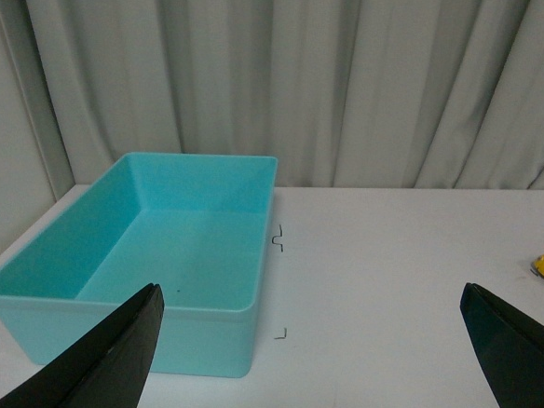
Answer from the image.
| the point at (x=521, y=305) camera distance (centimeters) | 45.2 |
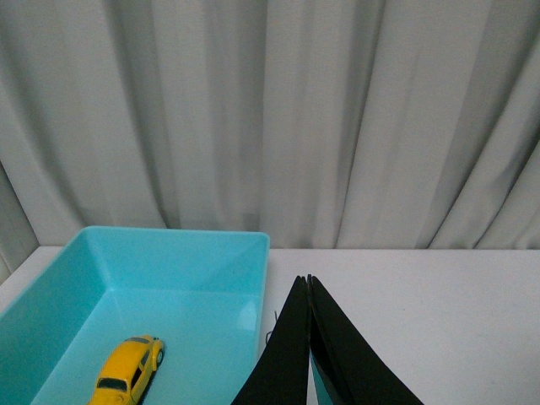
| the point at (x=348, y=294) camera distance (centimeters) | 48.0 |
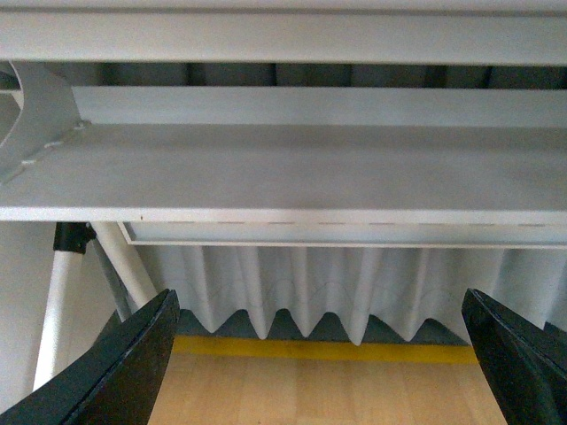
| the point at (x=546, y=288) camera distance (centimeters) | 69.5 |
